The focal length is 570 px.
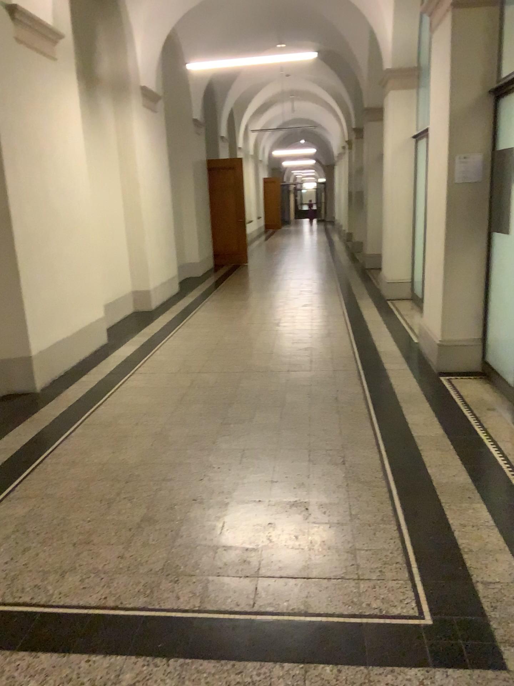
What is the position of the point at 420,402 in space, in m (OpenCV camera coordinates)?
(1.18, 0.44, 4.13)

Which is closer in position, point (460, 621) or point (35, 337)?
point (460, 621)

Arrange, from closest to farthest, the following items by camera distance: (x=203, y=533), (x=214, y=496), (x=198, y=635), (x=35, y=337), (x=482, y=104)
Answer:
(x=198, y=635) < (x=203, y=533) < (x=214, y=496) < (x=482, y=104) < (x=35, y=337)

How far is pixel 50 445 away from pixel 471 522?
2.55 m

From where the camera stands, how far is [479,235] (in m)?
4.59

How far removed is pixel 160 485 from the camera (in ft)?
10.1

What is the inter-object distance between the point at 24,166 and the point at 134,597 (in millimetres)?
3637

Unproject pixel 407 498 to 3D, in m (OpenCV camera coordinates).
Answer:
(0.74, 0.78, 2.83)

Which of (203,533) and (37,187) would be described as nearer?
(203,533)

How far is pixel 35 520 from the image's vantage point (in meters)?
2.80

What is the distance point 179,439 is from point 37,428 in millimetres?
1077

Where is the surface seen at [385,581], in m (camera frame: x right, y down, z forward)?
(0.50, 0.94, 2.24)

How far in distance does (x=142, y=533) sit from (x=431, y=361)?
3107 mm

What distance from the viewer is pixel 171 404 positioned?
4.31 m

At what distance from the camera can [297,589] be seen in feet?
7.28

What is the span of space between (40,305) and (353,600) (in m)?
3.74

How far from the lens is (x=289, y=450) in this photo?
3451 millimetres

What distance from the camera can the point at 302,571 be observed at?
7.64 ft

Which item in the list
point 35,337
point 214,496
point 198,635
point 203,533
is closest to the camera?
point 198,635

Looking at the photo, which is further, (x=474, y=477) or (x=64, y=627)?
(x=474, y=477)

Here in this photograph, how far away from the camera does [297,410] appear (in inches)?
161

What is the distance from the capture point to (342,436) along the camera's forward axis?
361 centimetres

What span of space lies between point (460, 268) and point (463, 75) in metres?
1.45
